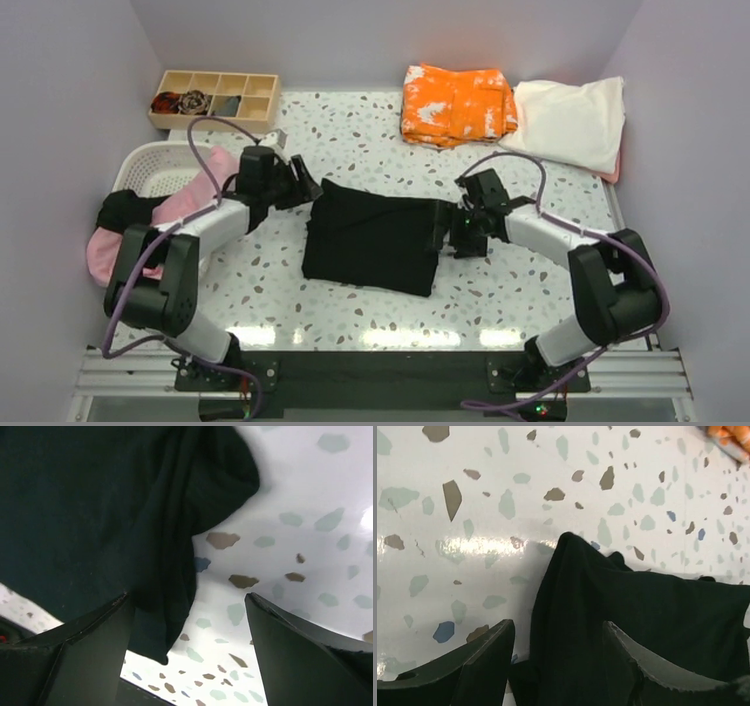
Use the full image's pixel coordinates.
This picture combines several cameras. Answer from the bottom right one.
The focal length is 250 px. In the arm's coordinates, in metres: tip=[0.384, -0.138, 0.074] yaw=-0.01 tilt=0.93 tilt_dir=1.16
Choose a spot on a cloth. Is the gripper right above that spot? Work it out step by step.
Cloth: at (639, 621)
Where the gripper would land: (525, 614)
Error right in the image: about 0.107 m
Error up in the image: about -0.011 m
Image right, in the arm's axes = (cos(yaw), sin(yaw)) = (cos(-0.01), sin(-0.01)) = (1.000, -0.010)
Image up, in the arm's axes = (-sin(yaw), cos(yaw)) = (0.010, 1.000)
Move = error right * image right + error up * image up = 0.107 * (1.000, -0.010) + (-0.011) * (0.010, 1.000) = (0.107, -0.012) m
Goal = tip + move = (0.384, -0.138) + (0.107, -0.012) = (0.491, -0.150) m
Distance to move = sqrt(0.107^2 + (-0.012)^2) = 0.108 m
Lined up (within 0.02 m)? 0.108 >= 0.02, so no
